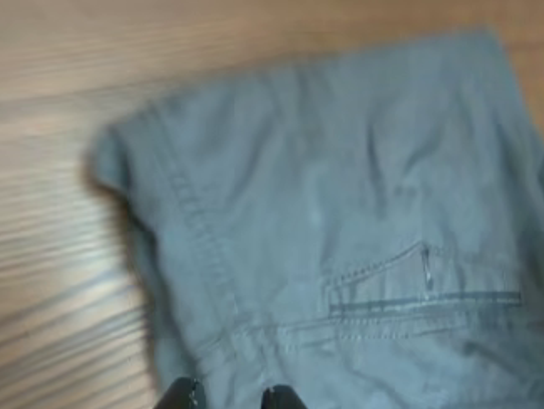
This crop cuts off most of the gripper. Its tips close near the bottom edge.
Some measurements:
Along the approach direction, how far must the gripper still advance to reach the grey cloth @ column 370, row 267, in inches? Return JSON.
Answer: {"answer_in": 6.3}
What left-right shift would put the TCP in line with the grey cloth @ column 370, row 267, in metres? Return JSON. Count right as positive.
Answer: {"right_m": 0.067}
